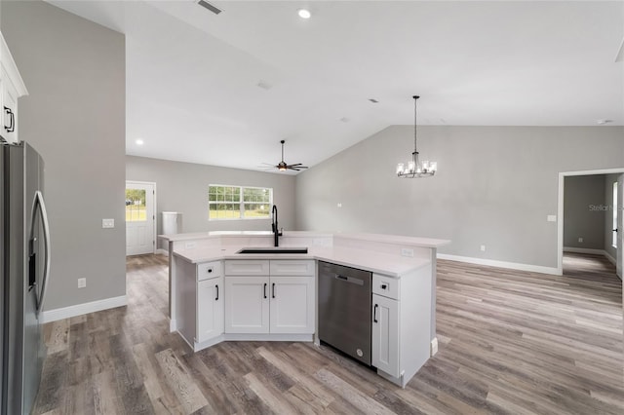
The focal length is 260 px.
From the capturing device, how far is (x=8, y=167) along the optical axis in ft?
4.36

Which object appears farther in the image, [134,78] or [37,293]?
[134,78]

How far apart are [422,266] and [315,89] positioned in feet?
12.4

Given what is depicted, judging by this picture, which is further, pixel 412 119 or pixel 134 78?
pixel 412 119

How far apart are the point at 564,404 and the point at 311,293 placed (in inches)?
75.2

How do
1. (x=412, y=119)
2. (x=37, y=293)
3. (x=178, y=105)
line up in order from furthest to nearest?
1. (x=412, y=119)
2. (x=178, y=105)
3. (x=37, y=293)

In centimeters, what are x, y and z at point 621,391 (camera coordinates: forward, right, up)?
(192, 226, -134)

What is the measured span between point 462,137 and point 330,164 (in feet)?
12.8

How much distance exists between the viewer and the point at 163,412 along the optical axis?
1.67m

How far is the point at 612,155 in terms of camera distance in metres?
4.42

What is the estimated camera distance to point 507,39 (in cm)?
239

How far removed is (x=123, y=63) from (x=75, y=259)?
2.52 metres

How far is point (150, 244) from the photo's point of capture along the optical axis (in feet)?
22.3

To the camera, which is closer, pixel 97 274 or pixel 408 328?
pixel 408 328

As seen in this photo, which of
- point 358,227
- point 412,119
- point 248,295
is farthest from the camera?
point 358,227

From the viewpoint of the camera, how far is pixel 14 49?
2.75 meters

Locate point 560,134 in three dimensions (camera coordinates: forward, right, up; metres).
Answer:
(4.84, 4.56, 1.34)

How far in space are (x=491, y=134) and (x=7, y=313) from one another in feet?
23.1

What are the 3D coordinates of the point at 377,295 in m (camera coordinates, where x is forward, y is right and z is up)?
(2.00, 0.50, -0.67)

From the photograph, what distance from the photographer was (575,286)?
4234 mm

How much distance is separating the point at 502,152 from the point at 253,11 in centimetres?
535

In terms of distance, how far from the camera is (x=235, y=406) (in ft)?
5.69

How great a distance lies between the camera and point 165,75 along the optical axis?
12.9 feet
